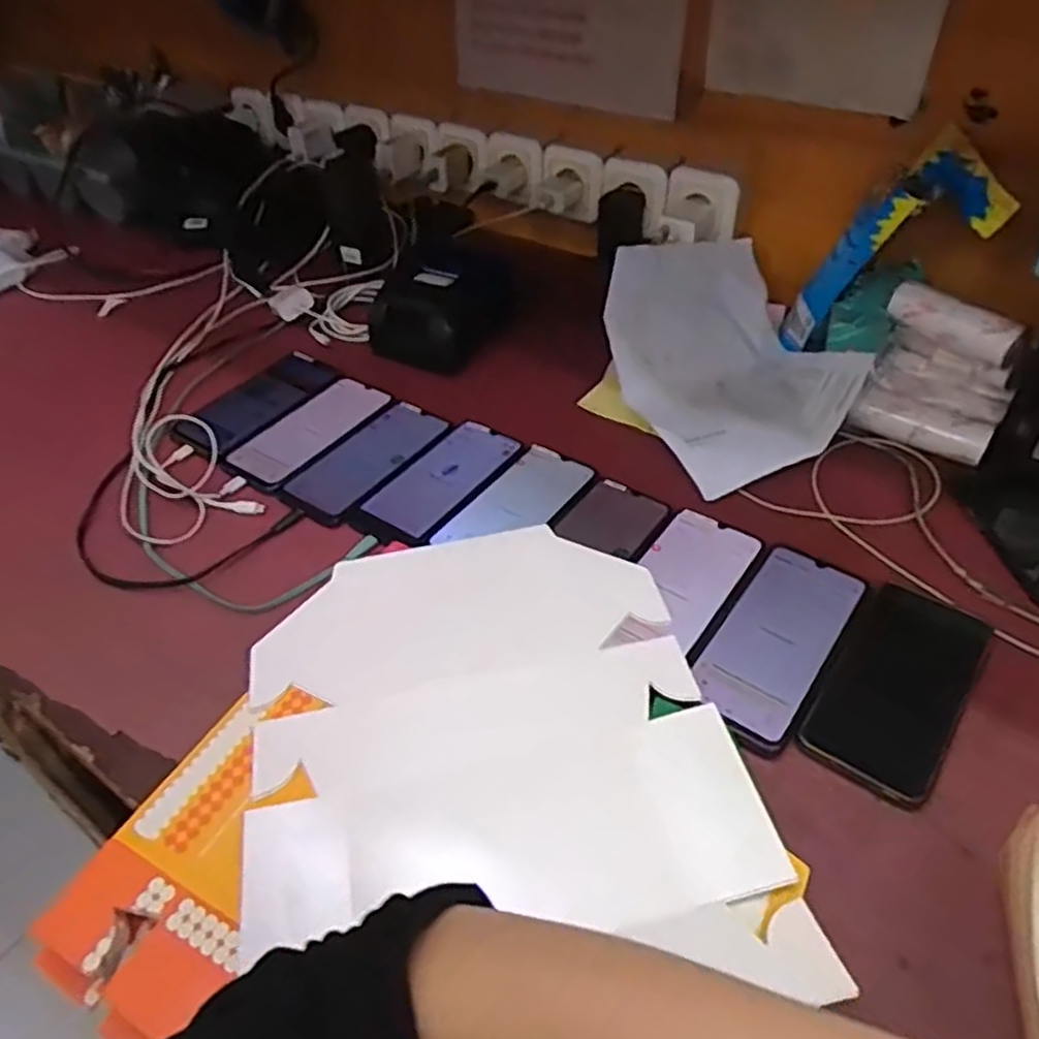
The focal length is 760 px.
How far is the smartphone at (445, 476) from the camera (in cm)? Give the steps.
Edges: (379, 539), (505, 436)
True size across the line of sight ≈ 14.6 cm
Size in the image = √((505 − 379)² + (539 − 436)²) = 163 px
Depth = focal length × true size / size in the image = 760 × 14.6 / 163 = 68.1 cm
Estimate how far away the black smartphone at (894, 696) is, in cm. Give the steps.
Edges: (939, 603), (855, 782)
True size across the line of sight ≈ 13.2 cm
Size in the image = √((939 − 855)² + (782 − 603)²) = 198 px
Depth = focal length × true size / size in the image = 760 × 13.2 / 198 = 50.7 cm
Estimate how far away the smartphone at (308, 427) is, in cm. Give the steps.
Edges: (243, 476), (372, 388)
True size across the line of sight ≈ 15.4 cm
Size in the image = √((372 − 243)² + (476 − 388)²) = 156 px
Depth = focal length × true size / size in the image = 760 × 15.4 / 156 = 75.0 cm
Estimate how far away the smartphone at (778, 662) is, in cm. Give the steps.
Edges: (815, 560), (727, 723)
True size across the line of sight ≈ 13.1 cm
Size in the image = √((815 − 727)² + (723 − 560)²) = 185 px
Depth = focal length × true size / size in the image = 760 × 13.1 / 185 = 53.8 cm
